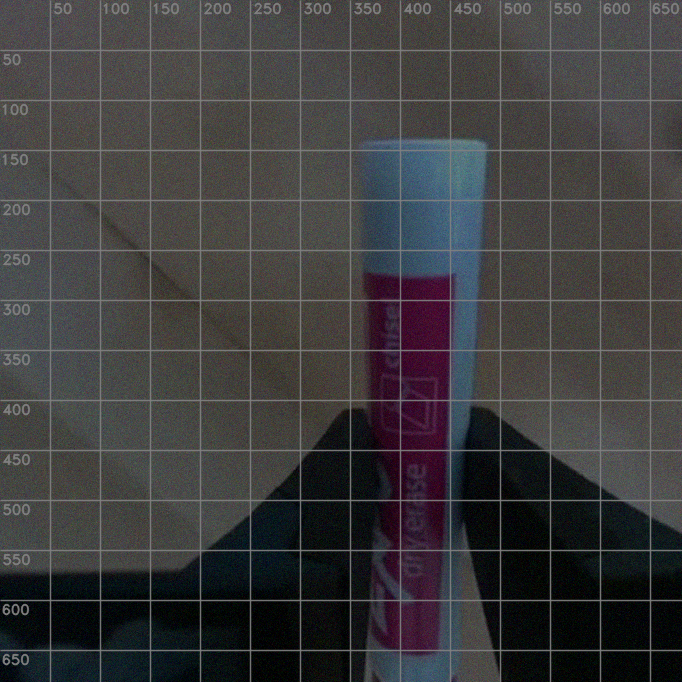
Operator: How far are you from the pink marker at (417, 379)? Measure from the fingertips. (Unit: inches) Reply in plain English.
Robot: Distance from the fingertips to the pink marker at (417, 379): 0.9 inches.
